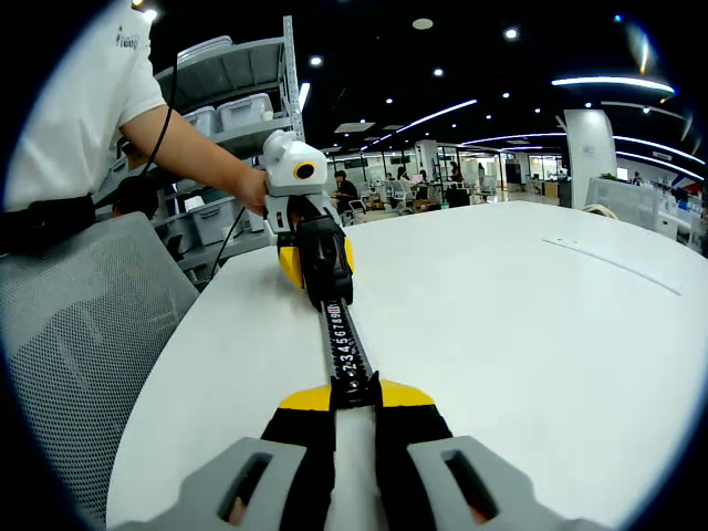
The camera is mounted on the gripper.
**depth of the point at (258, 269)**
Approx. 40.4 centimeters

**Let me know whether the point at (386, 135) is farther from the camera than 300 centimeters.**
Yes

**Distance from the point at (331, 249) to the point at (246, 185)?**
Approx. 20.4 centimeters

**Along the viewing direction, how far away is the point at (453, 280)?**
Approx. 24.0 centimeters

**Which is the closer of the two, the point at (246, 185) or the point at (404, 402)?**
The point at (404, 402)

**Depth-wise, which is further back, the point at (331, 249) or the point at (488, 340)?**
The point at (331, 249)

